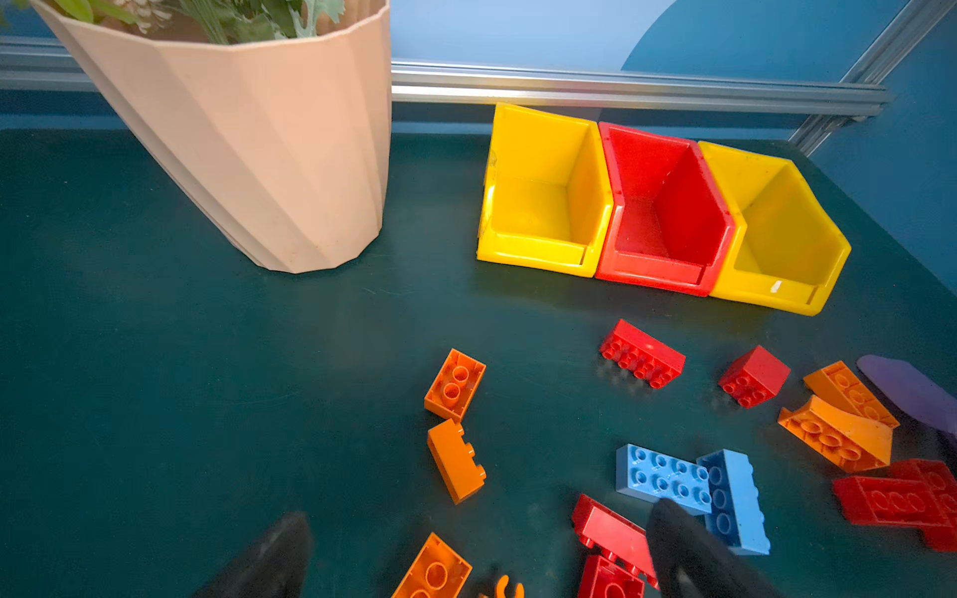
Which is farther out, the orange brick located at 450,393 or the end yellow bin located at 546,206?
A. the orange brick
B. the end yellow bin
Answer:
B
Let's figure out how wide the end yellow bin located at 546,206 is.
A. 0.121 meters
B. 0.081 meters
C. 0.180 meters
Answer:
A
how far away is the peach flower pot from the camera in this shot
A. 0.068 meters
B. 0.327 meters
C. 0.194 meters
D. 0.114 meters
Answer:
C
